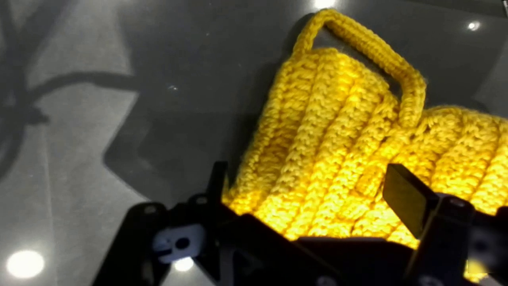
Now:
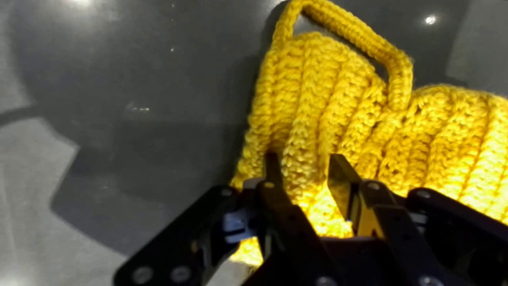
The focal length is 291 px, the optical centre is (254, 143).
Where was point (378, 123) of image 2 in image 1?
[387, 138]
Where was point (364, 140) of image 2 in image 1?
[371, 153]
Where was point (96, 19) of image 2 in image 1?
[137, 23]
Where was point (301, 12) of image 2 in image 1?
[323, 27]
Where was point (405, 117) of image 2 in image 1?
[413, 135]
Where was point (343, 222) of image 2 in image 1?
[342, 227]
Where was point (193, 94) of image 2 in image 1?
[215, 95]
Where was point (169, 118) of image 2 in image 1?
[191, 115]
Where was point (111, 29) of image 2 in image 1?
[148, 32]
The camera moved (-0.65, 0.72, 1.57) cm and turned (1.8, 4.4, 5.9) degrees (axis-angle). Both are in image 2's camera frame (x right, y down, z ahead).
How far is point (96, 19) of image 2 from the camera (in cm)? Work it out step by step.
In image 1: (137, 23)
Lens distortion: small
Without the rotation = (137, 23) rotated by (-1.8, -4.4, -5.9) degrees = (100, 43)
Parallax in y = 43 - 19 = 24 px
Pixels from centre = 43 - 143 = -100 px
Depth = (focal length × move down - pixels from centre × move ahead) / parallax = (291 × 0.72 - (-100) × 1.57) / 24 = (209.52 - (-157)) / 24 = 366.52 / 24 = 15.3 cm
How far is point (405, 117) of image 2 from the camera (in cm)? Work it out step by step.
In image 1: (413, 135)
Lens distortion: small
Without the rotation = (413, 135) rotated by (-1.8, -4.4, -5.9) degrees = (384, 130)
Parallax in x = 384 - 405 = -21 px
Pixels from centre = 384 - 254 = 130 px
Depth = (focal length × move right - pixels from centre × move ahead) / parallax = (291 × (-0.65) - 130 × 1.57) / (-21) = (-189.15 - 204.1) / (-21) = -393.25 / (-21) = 18.7 cm
